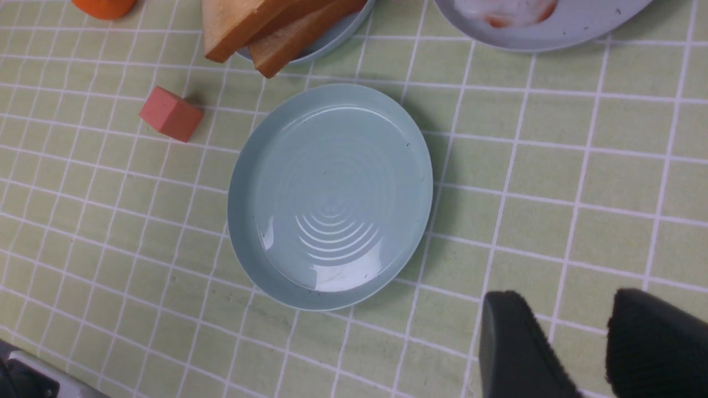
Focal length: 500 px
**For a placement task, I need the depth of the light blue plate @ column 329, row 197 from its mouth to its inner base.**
16 mm

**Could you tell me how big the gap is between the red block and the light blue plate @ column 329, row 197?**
77 mm

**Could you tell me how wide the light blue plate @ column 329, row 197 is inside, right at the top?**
175 mm

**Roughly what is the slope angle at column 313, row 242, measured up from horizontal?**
0 deg

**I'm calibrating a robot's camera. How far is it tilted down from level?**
62 deg

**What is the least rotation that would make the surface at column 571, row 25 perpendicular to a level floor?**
89 deg

